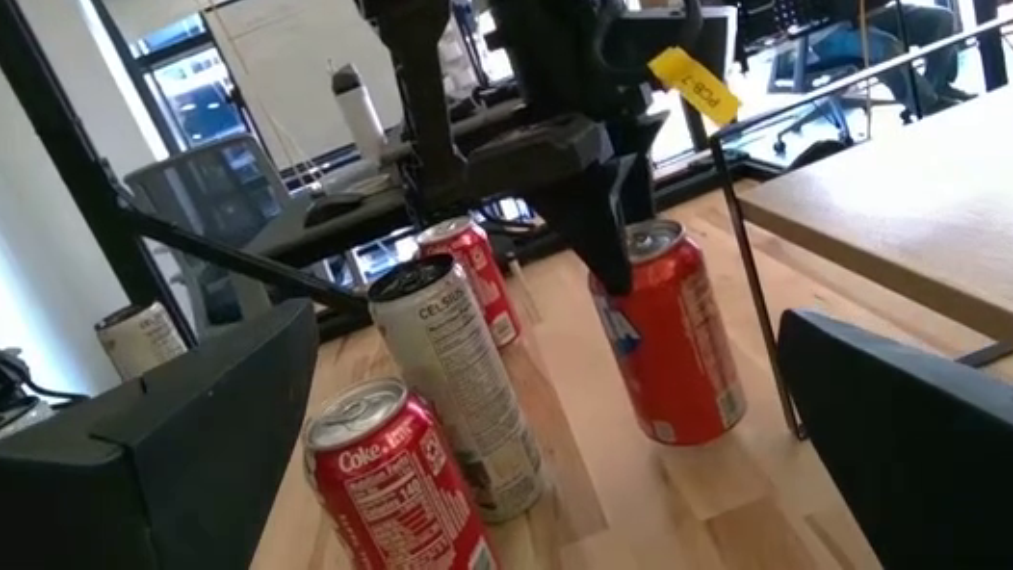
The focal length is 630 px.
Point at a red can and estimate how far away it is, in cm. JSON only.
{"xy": [386, 480], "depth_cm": 28.0}
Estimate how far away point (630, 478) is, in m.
0.370
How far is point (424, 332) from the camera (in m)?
0.332
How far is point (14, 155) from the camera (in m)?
2.921
